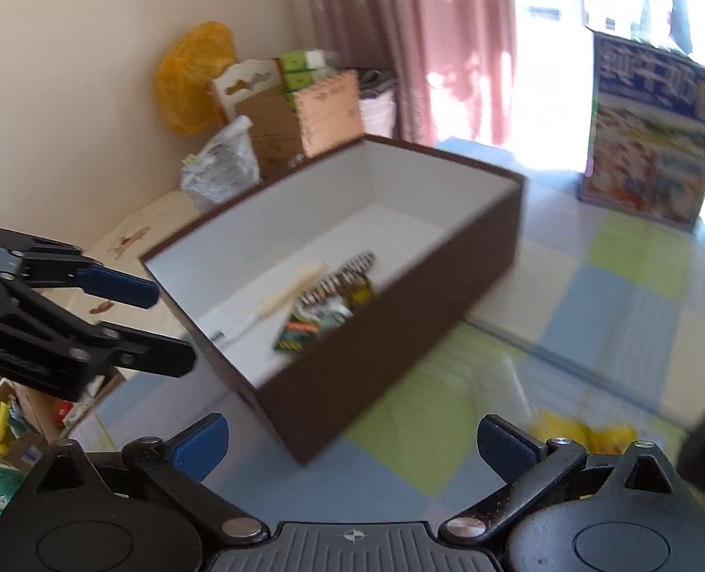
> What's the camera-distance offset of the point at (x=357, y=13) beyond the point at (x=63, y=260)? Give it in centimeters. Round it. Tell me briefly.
It's 128cm farther away.
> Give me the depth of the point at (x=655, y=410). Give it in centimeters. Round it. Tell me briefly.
Its depth is about 26cm.
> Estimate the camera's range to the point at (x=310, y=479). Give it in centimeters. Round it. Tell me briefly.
The point at (x=310, y=479) sits about 27cm away.
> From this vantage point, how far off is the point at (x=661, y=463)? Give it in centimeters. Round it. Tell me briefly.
Its depth is about 6cm.
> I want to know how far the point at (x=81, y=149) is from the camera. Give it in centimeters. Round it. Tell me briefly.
It's 120cm away.
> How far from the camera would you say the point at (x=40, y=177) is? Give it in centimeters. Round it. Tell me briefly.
110cm.
